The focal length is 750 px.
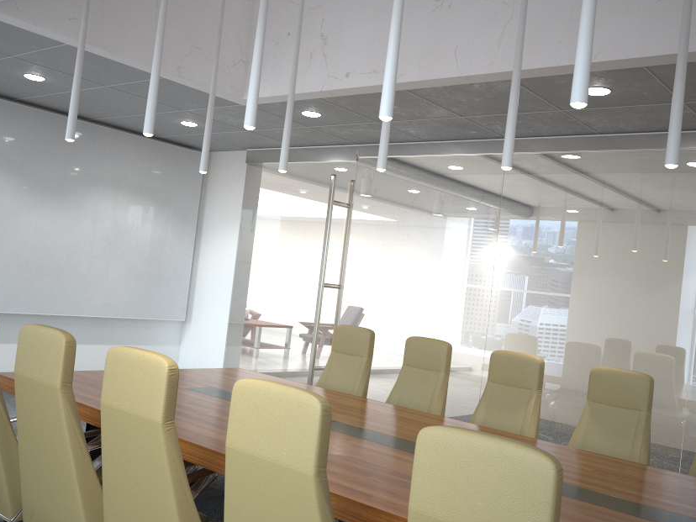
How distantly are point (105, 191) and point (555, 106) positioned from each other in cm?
589

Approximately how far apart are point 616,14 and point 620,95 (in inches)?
37.7

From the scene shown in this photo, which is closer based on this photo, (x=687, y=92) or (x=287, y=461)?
(x=287, y=461)

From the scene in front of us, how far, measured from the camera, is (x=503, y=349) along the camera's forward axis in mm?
7762

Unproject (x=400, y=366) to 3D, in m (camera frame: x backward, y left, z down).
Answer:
(-8.54, -0.60, 1.20)

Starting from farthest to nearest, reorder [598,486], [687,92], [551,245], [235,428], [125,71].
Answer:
[551,245] > [125,71] > [687,92] > [598,486] > [235,428]

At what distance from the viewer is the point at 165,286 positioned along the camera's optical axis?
1049 cm

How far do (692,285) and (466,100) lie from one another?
259 cm

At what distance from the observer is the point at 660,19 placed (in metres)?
4.94

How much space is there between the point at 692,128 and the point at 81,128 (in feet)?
22.8

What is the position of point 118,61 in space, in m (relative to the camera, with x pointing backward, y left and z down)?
(-6.50, 2.01, -1.75)

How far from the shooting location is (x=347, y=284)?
29.9ft

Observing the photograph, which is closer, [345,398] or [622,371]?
[622,371]

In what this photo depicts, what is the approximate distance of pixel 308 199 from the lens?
9.67 m

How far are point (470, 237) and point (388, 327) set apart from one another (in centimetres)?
145

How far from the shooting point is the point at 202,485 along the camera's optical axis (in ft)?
12.5

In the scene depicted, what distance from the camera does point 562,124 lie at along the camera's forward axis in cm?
709

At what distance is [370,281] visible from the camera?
29.2 ft

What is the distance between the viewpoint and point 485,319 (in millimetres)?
7923

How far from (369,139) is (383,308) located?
78.5 inches

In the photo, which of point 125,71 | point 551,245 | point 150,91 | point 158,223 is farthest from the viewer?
point 158,223

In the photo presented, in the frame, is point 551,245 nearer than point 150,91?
No

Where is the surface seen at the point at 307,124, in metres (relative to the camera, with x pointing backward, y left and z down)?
(-8.36, 0.46, -1.53)
